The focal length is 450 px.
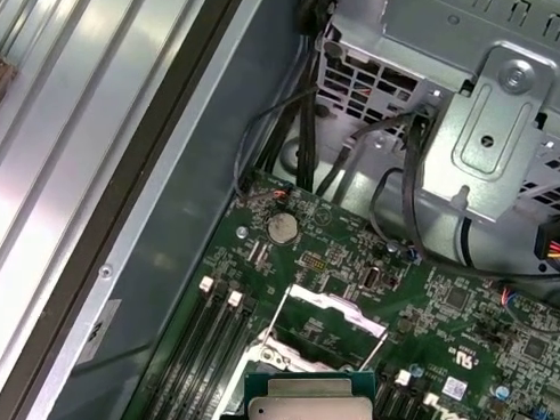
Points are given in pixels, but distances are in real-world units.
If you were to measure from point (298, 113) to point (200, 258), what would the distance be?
0.411 feet

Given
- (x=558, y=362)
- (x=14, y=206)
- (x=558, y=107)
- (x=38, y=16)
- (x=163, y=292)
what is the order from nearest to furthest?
(x=558, y=107) < (x=163, y=292) < (x=558, y=362) < (x=14, y=206) < (x=38, y=16)

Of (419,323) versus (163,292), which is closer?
(163,292)

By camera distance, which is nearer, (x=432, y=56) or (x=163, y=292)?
(x=432, y=56)

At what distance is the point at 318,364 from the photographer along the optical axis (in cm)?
27.7

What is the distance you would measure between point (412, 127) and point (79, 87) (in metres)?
0.256

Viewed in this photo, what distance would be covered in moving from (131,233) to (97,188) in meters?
0.209

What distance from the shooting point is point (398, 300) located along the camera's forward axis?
0.294 m

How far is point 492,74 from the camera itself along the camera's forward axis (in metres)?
0.230

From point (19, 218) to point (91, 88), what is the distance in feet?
0.374

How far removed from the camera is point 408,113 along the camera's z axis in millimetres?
275

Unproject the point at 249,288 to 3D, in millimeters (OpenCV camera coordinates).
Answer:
(-20, 52, 298)

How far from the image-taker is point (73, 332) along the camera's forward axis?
0.493ft

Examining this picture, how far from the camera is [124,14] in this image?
0.363m

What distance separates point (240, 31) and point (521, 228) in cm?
24.6

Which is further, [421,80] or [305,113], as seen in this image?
[305,113]

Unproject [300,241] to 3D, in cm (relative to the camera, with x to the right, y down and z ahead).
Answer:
(1.4, 2.1, 30.2)

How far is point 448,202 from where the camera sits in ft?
0.738

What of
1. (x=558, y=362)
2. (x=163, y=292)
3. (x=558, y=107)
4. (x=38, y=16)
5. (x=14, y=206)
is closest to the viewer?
(x=558, y=107)

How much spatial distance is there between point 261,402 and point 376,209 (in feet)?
0.643

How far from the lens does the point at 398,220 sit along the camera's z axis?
31.4 centimetres

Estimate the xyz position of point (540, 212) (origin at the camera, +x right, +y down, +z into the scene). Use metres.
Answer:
(0.181, 0.002, 0.315)

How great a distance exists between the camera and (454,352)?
0.943 feet
